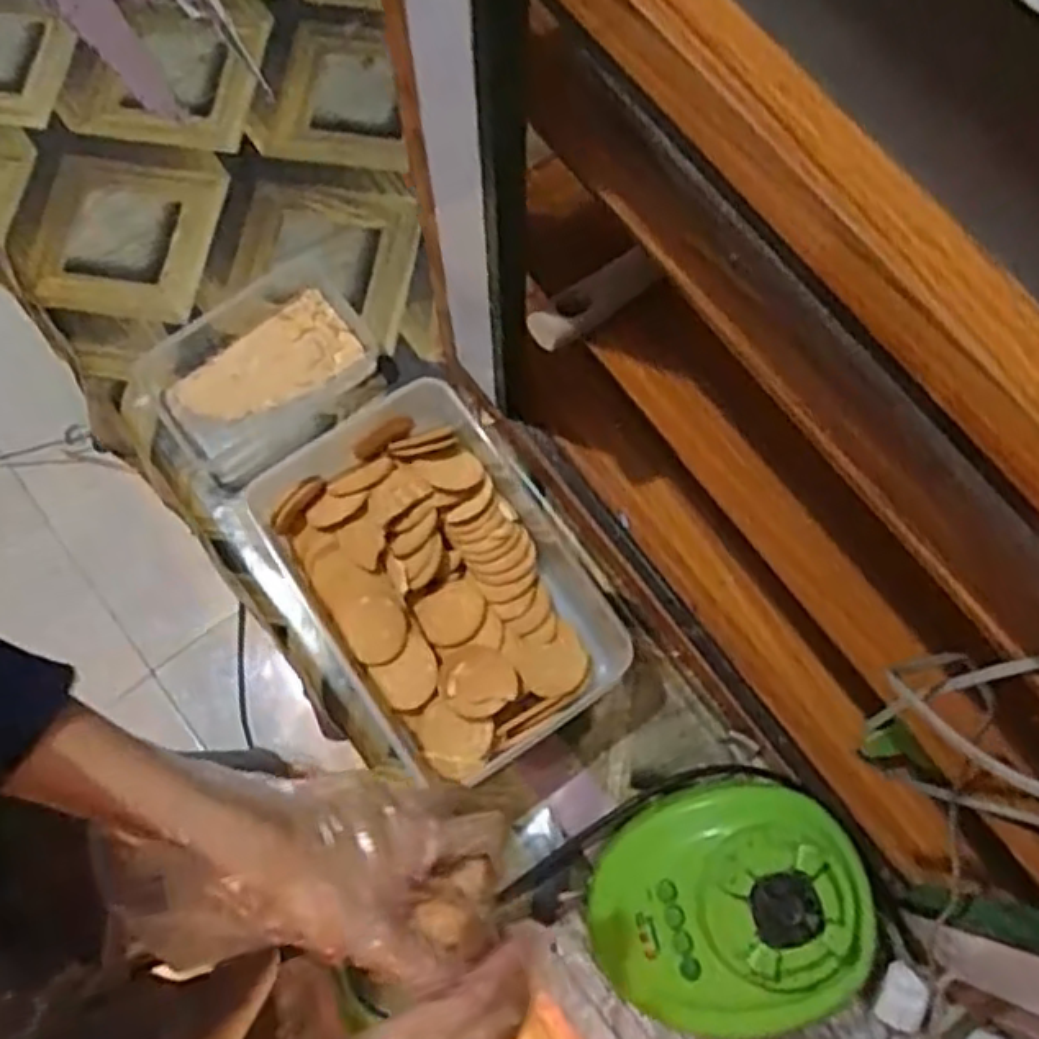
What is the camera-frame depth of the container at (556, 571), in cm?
78.8
